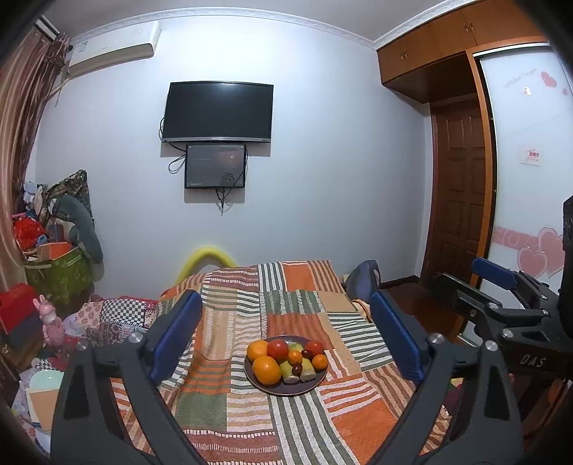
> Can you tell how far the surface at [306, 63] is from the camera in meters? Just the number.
1.39
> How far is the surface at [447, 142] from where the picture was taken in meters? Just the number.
1.64
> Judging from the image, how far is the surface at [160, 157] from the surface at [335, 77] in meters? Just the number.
1.49
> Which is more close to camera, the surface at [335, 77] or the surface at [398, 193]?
surface at [335, 77]
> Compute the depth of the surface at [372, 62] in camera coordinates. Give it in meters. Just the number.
1.54
